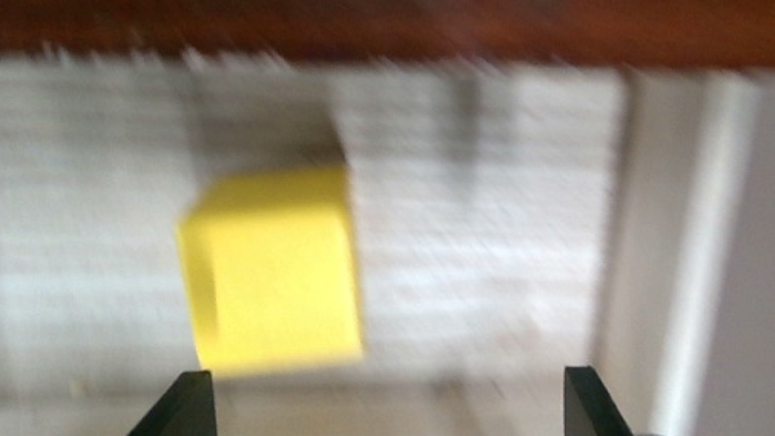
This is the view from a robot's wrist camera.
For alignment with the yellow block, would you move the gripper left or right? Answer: Left.
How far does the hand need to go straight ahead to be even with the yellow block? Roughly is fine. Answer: 28 mm.
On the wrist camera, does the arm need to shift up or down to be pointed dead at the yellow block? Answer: Up.
